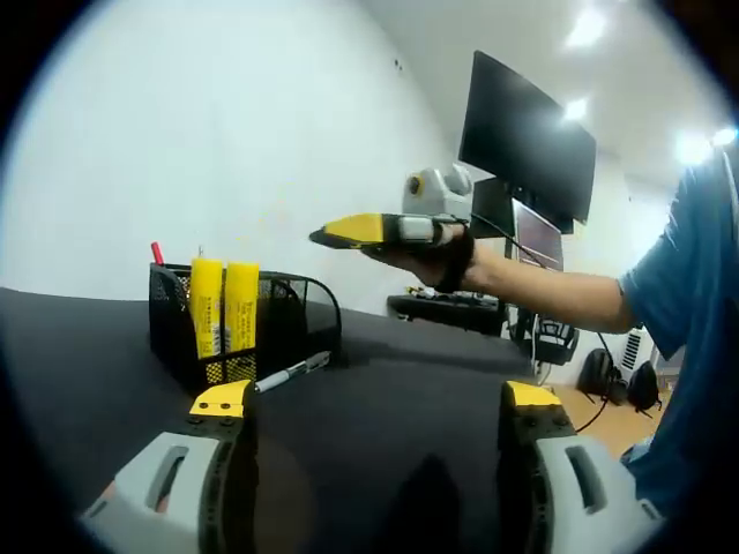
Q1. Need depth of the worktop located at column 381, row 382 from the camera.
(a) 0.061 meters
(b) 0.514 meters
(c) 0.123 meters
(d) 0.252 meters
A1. d

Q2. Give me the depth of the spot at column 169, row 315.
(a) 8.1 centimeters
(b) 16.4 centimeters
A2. b

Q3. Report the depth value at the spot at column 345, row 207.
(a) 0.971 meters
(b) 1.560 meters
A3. a

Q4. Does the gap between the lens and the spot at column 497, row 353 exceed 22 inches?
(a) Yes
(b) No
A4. b

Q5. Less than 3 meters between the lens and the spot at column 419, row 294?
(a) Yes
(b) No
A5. a

